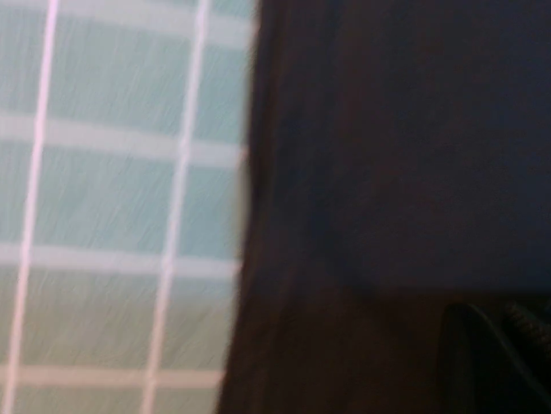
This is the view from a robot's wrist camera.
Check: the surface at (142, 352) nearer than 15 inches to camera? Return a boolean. True
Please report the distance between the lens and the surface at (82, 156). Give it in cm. Estimated at 18.7 centimeters.
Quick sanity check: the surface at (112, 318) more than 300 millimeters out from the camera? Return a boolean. False
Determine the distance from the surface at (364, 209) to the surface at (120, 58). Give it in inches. Somewhere around 4.2 inches.
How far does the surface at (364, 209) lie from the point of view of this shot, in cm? About 20.8 centimeters.
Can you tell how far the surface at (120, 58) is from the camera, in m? Approximately 0.185 meters.
